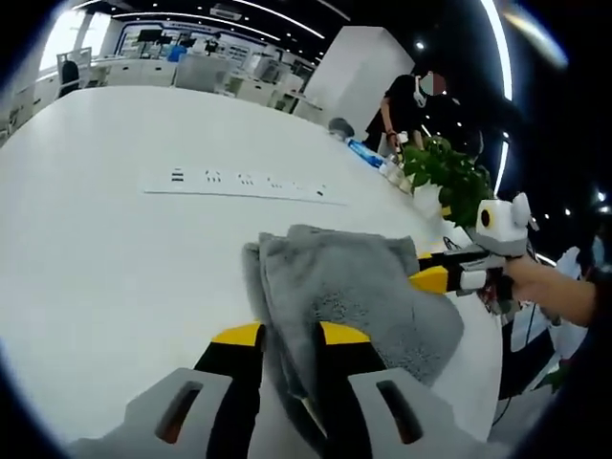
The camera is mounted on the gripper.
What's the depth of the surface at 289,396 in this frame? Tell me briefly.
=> The range from the camera to the surface at 289,396 is 0.097 m.
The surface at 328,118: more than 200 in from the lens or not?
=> No.
